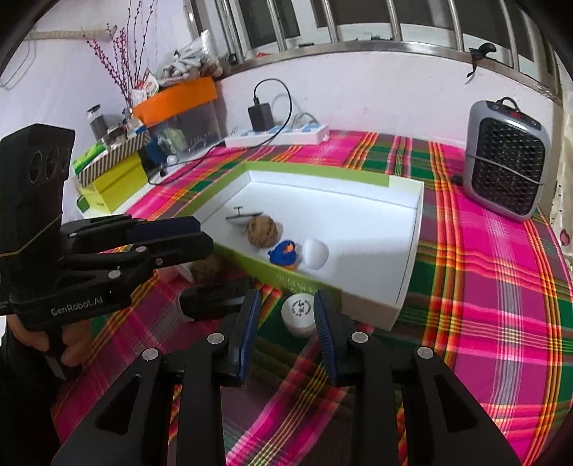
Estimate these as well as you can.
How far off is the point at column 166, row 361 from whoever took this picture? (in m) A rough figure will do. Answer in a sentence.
It's roughly 0.07 m from the lens.
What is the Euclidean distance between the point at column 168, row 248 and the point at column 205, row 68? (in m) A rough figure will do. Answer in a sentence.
I get 0.60 m.
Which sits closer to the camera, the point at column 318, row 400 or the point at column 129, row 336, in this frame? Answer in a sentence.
The point at column 318, row 400 sits closer.
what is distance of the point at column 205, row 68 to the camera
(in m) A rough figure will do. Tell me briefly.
Somewhere near 0.45 m.
